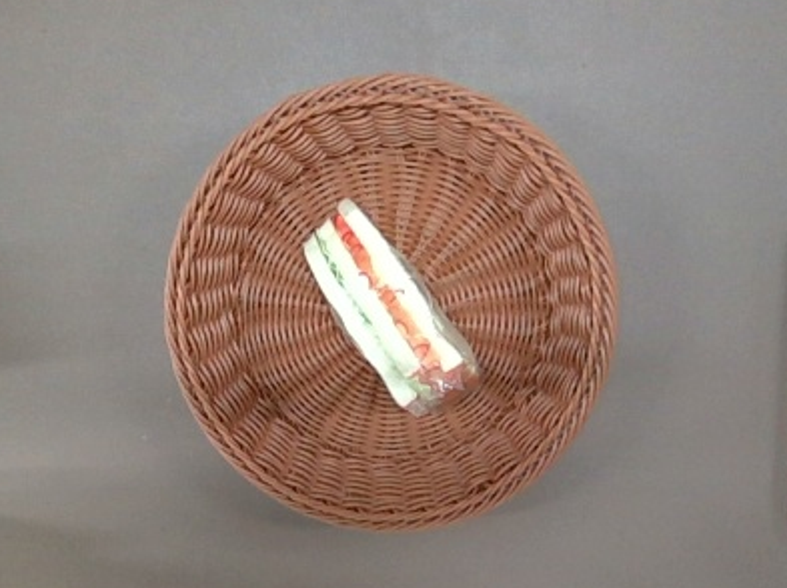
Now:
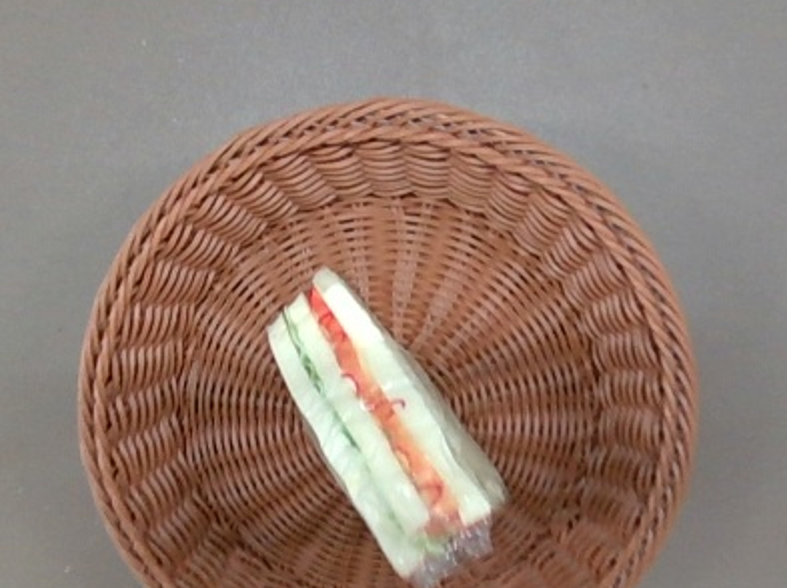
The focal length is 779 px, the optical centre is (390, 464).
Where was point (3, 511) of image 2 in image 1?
[96, 390]
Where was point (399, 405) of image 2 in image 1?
[400, 292]
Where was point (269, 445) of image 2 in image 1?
[302, 335]
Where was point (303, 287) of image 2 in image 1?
[329, 214]
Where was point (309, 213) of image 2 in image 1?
[334, 158]
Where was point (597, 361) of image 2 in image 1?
[548, 272]
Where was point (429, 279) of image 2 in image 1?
[423, 208]
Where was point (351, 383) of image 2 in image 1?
[365, 278]
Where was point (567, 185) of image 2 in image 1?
[521, 137]
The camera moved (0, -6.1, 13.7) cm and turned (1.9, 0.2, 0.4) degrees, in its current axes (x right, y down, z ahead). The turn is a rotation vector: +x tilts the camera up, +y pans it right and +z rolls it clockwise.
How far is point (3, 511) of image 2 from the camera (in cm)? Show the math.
In image 1: (96, 390)
Lens distortion: small
Corrected for the turn = (96, 390) rotated by (-1.9, -0.2, -0.4) degrees = (93, 418)
Parallax in y = 418 - 511 = -93 px
Pixels from centre = 418 - 464 = -46 px
Depth = (focal length × move down - pixels from centre × move ahead) / parallax = (779 × (-6.1) - (-46) × 13.7) / (-93) = (-4751.9 - (-630.2)) / (-93) = -4121.7 / (-93) = 44.3 cm
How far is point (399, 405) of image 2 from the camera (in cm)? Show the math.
In image 1: (400, 292)
Lens distortion: small
Corrected for the turn = (400, 292) rotated by (-1.9, -0.2, -0.4) degrees = (396, 319)
Parallax in y = 319 - 405 = -86 px
Pixels from centre = 319 - 464 = -145 px
Depth = (focal length × move down - pixels from centre × move ahead) / parallax = (779 × (-6.1) - (-145) × 13.7) / (-86) = (-4751.9 - (-1986.5)) / (-86) = -2765.4 / (-86) = 32.2 cm
